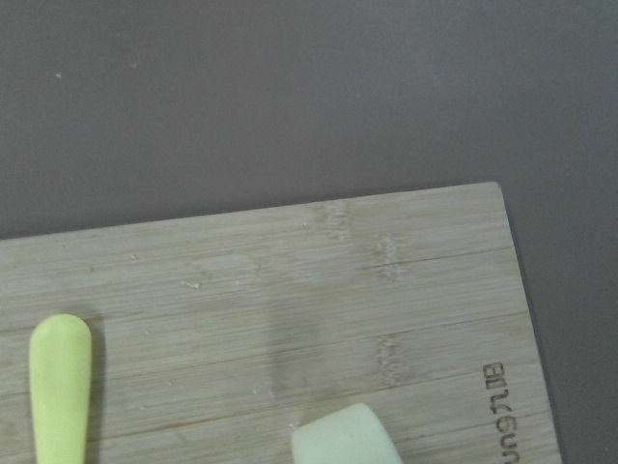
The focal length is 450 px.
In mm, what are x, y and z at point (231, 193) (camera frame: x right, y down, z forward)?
(-37, -20, 215)

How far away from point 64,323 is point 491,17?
0.265 meters

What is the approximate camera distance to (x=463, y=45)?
0.248m

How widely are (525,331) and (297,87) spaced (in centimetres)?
16.1

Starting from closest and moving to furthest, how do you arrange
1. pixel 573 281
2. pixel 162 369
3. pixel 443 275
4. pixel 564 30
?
pixel 162 369 < pixel 443 275 < pixel 573 281 < pixel 564 30

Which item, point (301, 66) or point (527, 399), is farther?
point (301, 66)

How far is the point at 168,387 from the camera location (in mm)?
181

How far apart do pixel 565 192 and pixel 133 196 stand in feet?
0.720

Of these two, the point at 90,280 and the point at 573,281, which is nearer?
the point at 90,280

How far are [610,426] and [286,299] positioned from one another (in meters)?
0.172

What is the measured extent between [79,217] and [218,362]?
0.092 m

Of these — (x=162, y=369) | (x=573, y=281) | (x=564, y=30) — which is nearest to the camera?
(x=162, y=369)

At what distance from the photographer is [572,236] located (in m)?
0.234

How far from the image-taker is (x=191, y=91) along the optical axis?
0.223m

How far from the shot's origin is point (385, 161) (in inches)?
8.99

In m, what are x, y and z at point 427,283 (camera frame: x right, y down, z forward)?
(0.054, 0.022, 0.204)

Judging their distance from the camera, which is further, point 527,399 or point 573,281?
point 573,281

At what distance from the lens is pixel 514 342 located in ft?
0.670

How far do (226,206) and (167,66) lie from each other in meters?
0.078

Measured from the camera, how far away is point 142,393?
0.180 m

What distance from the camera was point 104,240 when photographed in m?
0.189

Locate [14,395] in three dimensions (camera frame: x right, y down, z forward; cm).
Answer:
(-11.4, 6.2, 17.2)

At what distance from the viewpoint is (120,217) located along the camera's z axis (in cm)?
20.7
